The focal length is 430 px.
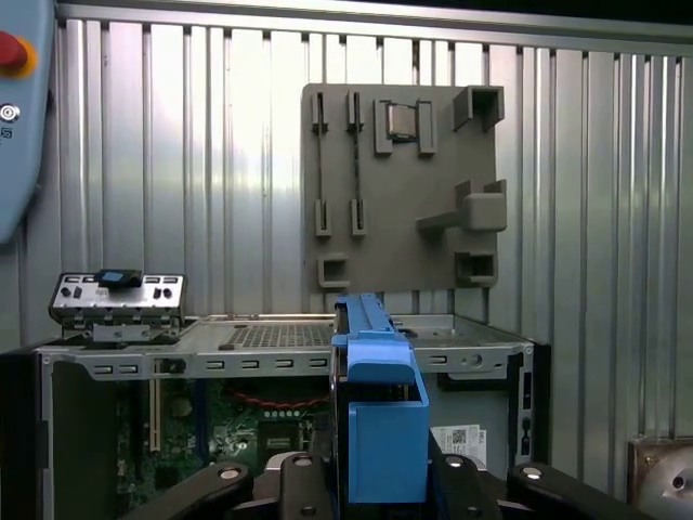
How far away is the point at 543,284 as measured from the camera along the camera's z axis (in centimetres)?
48.5

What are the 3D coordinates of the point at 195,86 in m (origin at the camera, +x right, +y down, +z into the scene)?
(-0.155, -0.184, 0.435)

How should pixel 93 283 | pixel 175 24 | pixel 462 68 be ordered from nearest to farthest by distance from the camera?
pixel 93 283 → pixel 175 24 → pixel 462 68

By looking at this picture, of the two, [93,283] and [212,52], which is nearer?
[93,283]

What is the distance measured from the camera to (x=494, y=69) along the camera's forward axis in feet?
1.55

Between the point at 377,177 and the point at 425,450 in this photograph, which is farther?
the point at 377,177

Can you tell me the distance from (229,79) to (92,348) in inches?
11.72

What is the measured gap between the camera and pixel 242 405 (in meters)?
0.43

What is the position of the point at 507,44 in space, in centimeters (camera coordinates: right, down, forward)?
(18.0, -24.8, 47.6)

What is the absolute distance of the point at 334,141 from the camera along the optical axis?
0.45 m

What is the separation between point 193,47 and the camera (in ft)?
1.42

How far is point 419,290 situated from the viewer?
0.47 metres

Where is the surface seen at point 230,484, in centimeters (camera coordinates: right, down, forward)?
(-2.6, 5.0, 9.6)

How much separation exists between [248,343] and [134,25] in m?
0.35

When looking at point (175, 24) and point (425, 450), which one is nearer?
point (425, 450)

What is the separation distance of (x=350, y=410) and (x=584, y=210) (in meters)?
0.48

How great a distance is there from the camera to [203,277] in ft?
1.45

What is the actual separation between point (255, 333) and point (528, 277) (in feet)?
1.04

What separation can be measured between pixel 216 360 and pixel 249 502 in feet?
0.61

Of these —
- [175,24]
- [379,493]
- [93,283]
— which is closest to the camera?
[379,493]

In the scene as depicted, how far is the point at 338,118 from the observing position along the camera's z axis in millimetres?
444

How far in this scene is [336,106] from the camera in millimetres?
444

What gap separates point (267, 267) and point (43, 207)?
227mm
